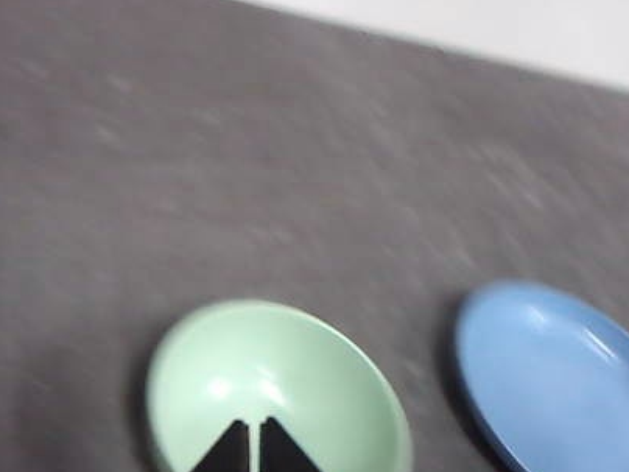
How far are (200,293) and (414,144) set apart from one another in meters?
0.323

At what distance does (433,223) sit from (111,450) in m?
0.354

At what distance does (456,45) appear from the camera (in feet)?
2.940

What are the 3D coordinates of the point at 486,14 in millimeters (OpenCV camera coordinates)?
(202, -262, 878)

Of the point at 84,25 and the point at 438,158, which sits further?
the point at 438,158

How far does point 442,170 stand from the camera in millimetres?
682

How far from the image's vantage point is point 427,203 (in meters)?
0.631

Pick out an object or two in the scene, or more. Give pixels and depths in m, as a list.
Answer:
- plate (579,407): 0.516 m
- bowl (282,393): 0.399 m

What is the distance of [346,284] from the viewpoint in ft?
1.680

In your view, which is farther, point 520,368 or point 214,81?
point 214,81

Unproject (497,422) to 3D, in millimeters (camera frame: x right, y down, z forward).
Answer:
(118, 122, 467)

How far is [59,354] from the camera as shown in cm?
37.3

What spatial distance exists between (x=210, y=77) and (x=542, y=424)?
15.33 inches

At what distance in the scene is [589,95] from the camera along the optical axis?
96.7 centimetres

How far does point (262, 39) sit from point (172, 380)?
45.6cm

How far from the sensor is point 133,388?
0.378 metres

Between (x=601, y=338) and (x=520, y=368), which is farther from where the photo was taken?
(x=601, y=338)

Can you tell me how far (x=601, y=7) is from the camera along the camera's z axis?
0.925 metres
